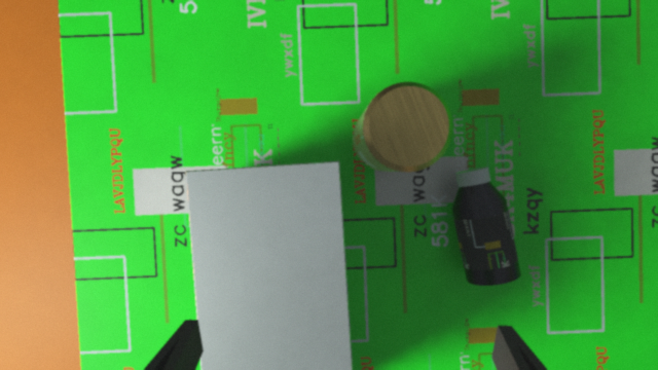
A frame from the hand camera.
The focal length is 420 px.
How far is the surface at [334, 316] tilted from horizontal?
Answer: 0°
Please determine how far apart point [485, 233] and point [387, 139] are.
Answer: 148mm
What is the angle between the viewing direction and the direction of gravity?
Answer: 2°
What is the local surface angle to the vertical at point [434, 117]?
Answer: 90°
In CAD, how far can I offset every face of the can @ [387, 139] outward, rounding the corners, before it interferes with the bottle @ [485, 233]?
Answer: 41mm
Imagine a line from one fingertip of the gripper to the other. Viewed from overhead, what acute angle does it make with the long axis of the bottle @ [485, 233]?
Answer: 78°
